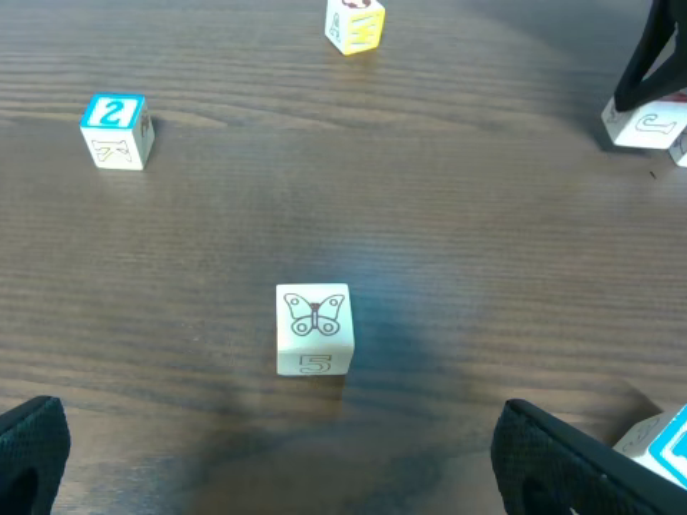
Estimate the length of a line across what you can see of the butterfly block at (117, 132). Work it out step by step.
Real span ≈ 4.2 cm
Edges: (117, 93), (117, 168)
Span in the image = 168 - 93 = 75 px
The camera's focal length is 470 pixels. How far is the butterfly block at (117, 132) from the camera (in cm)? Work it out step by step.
Distance from the camera = focal length × real span / span in the image = 470 × 4.2 / 75 = 26.3 cm
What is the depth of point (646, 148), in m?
0.285
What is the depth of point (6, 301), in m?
0.226
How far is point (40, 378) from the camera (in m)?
0.204
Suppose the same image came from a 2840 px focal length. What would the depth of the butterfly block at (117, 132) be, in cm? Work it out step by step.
Distance from the camera = focal length × real span / span in the image = 2840 × 4.2 / 75 = 159.0 cm
